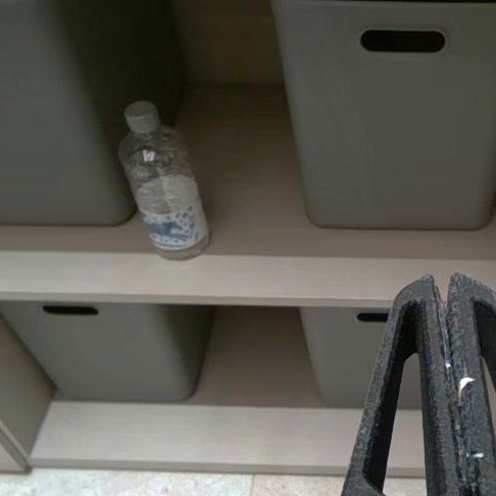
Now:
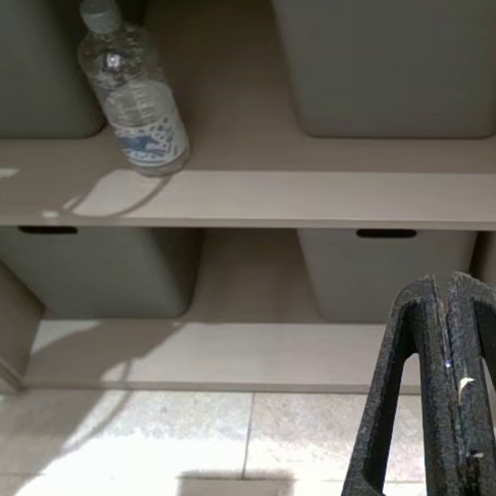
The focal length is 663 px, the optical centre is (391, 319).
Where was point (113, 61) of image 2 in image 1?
[149, 156]
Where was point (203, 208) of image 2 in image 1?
[219, 287]
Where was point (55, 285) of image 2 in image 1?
[69, 367]
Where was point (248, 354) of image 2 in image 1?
[250, 436]
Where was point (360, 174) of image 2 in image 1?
[362, 259]
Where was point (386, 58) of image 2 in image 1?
[387, 158]
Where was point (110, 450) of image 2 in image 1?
out of view
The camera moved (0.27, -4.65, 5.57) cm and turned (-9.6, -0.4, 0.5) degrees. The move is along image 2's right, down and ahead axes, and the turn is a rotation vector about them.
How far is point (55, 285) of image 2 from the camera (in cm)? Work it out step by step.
In image 1: (69, 367)
Lens distortion: small
Corrected for the turn = (69, 367) rotated by (9.6, 0.4, -0.5) degrees = (74, 258)
Shift in y = 258 - 285 = -27 px
Pixels from centre = 258 - 319 = -61 px
Depth = (focal length * move down - pixels from centre * move ahead) / shift = (663 * (-4.65) - (-61) * 5.57) / (-27) = (-3082.95 - (-339.77)) / (-27) = -2743.18 / (-27) = 101.6 cm
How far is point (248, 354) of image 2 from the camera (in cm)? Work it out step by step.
In image 1: (250, 436)
Lens distortion: small
Corrected for the turn = (250, 436) rotated by (9.6, 0.4, -0.5) degrees = (257, 325)
Shift in y = 325 - 354 = -29 px
Pixels from centre = 325 - 319 = 6 px
Depth = (focal length * move down - pixels from centre * move ahead) / shift = (663 * (-4.65) - 6 * 5.57) / (-29) = (-3082.95 - 33.42) / (-29) = -3116.37 / (-29) = 107.5 cm
